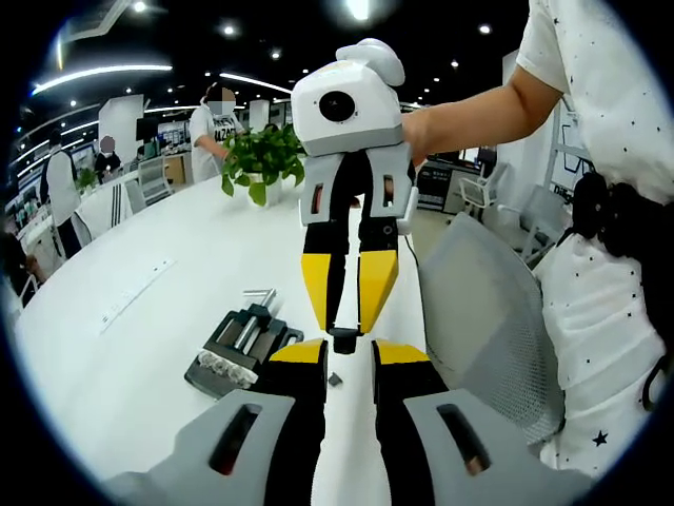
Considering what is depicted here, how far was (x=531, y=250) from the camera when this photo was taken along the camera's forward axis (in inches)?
57.73

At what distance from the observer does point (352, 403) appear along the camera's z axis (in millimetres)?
225

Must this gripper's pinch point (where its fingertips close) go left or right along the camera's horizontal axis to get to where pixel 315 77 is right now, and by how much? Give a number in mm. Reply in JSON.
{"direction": "left", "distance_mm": 23}

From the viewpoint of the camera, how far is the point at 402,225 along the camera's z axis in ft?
0.436

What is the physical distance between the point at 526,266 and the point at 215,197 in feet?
3.654

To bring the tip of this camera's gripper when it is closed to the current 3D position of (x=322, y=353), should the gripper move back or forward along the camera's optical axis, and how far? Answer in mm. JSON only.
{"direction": "back", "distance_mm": 26}

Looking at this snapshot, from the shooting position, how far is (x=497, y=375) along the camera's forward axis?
183mm

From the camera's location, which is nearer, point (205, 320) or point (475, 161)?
point (205, 320)

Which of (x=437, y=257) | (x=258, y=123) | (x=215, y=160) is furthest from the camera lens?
(x=258, y=123)

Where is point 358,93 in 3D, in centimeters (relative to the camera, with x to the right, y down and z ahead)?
(0.8, -9.4, 11.4)

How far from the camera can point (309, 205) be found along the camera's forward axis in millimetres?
157

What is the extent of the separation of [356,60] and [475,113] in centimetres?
17.0

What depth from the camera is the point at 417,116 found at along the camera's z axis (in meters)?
0.199

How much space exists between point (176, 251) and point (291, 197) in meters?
0.519

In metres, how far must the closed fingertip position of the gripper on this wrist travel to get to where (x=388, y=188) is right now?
0.105

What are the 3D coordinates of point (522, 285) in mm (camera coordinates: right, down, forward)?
(245, 56, 233)

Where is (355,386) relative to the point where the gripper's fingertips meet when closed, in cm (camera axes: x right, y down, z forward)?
(0.9, 12.5, 13.2)

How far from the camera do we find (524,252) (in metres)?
1.501

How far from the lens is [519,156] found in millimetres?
1813

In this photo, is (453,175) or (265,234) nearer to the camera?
(265,234)

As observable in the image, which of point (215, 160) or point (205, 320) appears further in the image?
point (215, 160)

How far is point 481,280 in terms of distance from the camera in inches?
12.16

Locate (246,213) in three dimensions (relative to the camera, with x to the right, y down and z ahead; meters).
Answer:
(-0.351, -0.112, 0.731)

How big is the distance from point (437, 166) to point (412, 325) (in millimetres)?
3074

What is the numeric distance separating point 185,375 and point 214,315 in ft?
0.429

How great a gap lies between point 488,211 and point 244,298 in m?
2.741

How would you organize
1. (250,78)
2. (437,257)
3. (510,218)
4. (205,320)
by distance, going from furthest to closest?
(250,78), (510,218), (437,257), (205,320)
